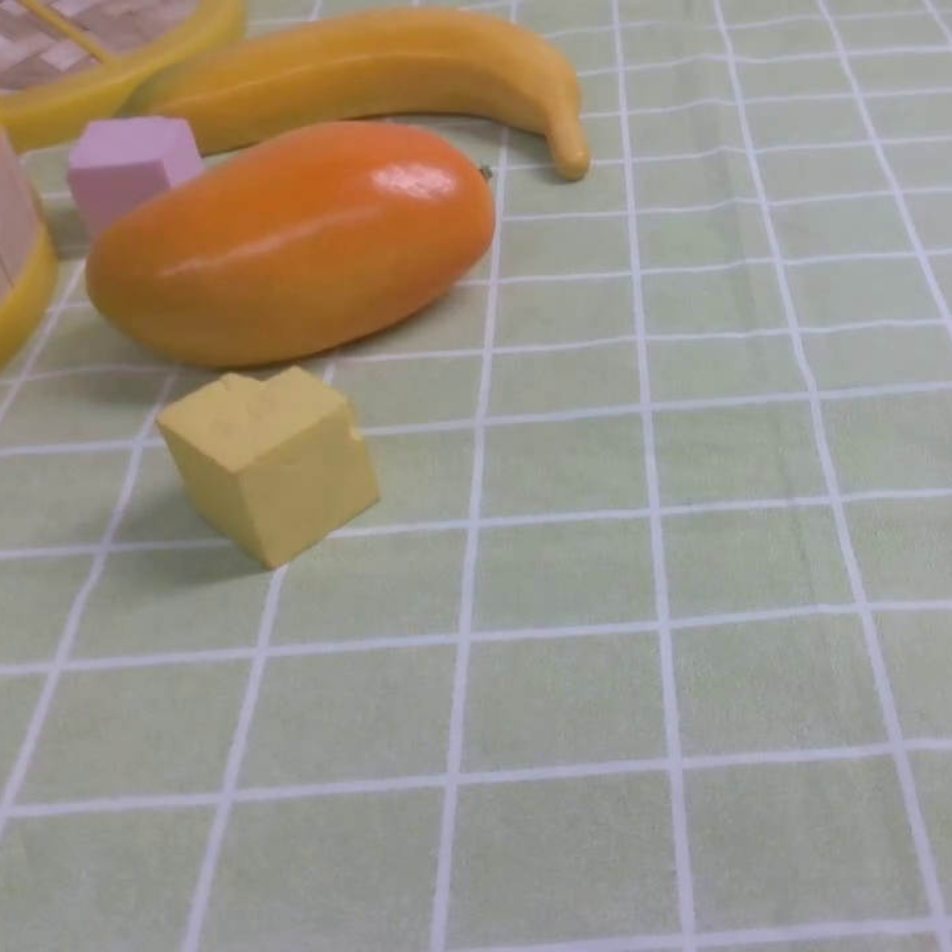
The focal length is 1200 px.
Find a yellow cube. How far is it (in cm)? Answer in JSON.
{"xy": [263, 438], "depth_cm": 29.4}
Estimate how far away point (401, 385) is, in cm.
36.5
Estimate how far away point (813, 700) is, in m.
0.270
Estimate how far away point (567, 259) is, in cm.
41.1
